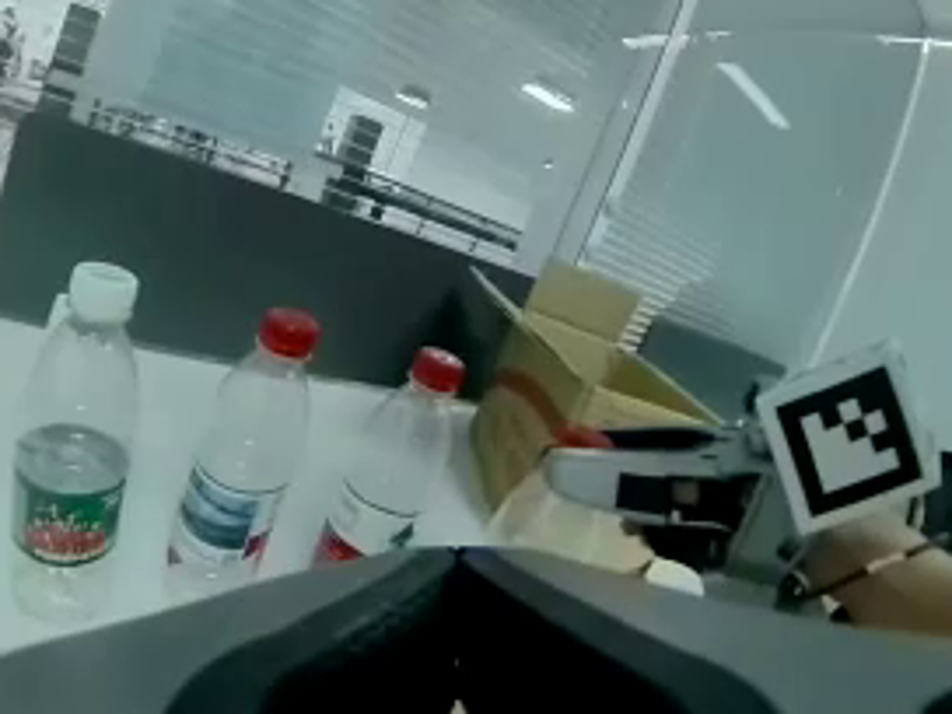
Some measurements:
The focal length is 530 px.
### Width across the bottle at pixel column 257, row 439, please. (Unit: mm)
The physical width of the bottle at pixel column 257, row 439 comes out to 54mm.

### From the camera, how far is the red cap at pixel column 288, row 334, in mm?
The distance from the camera to the red cap at pixel column 288, row 334 is 282mm.

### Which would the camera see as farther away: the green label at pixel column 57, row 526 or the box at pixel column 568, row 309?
Between the green label at pixel column 57, row 526 and the box at pixel column 568, row 309, the greater distance from the camera belongs to the box.

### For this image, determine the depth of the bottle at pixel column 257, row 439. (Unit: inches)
The bottle at pixel column 257, row 439 has a depth from the camera of 11.1in.

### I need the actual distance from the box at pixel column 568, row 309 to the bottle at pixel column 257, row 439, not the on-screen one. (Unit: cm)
As the crow flies, the box at pixel column 568, row 309 to the bottle at pixel column 257, row 439 is 58.4cm.

